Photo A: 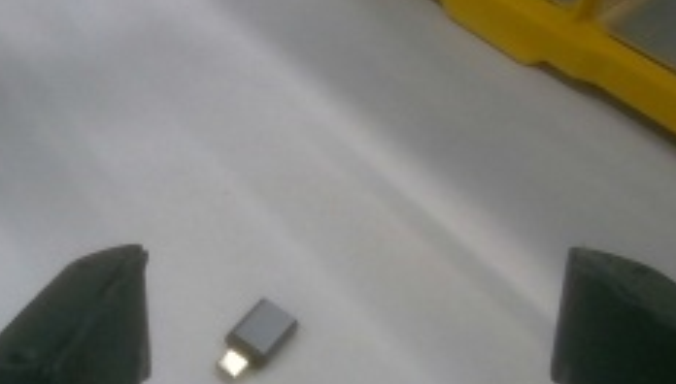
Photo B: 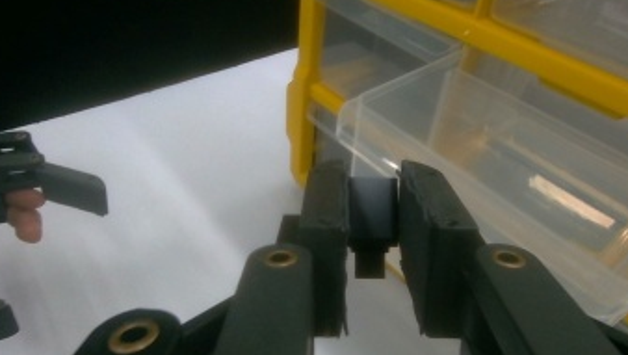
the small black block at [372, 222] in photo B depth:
95 mm
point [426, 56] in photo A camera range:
301 mm
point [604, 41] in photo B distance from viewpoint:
164 mm
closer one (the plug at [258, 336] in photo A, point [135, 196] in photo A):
The plug at [258, 336] in photo A
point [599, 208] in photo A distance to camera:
245 mm
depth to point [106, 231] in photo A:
219 mm
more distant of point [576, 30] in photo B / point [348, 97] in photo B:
Point [348, 97] in photo B
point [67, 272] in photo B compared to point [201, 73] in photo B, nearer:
Point [67, 272] in photo B
